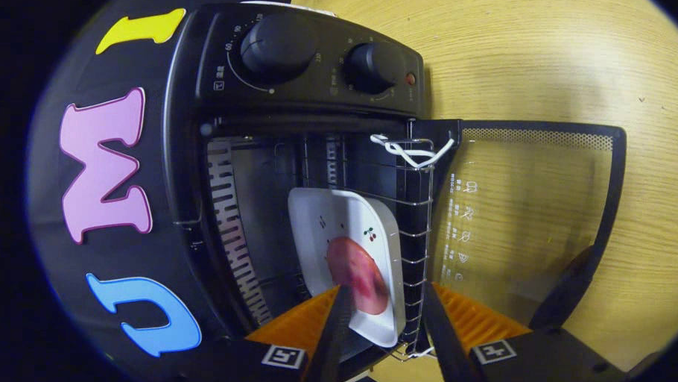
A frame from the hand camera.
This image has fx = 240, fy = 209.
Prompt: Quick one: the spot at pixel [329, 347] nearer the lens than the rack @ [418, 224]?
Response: yep

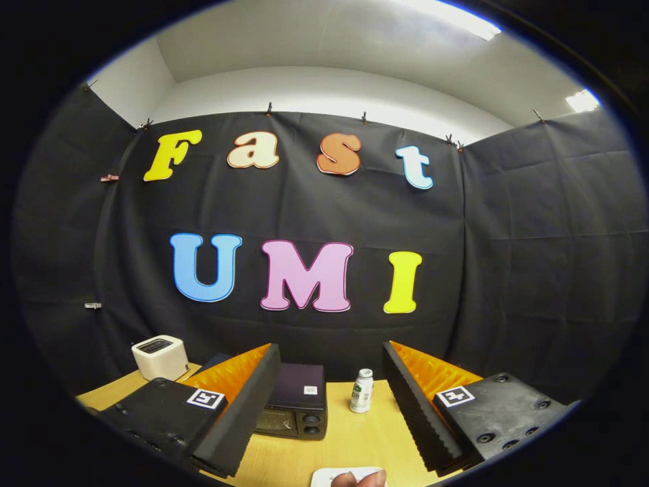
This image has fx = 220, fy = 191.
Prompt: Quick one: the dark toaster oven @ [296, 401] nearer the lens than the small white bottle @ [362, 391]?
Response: yep

